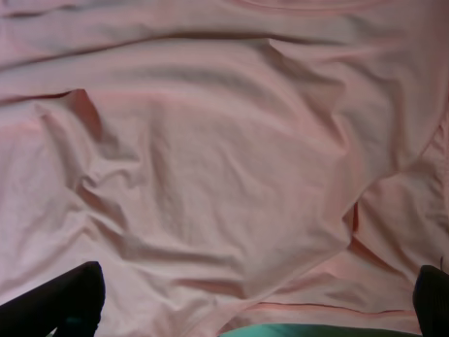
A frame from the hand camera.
the pink cloth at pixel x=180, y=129 along-axis distance ahead of gripper: 22.8 centimeters
the pink cloth left/right from fingers: 7.9 centimeters left
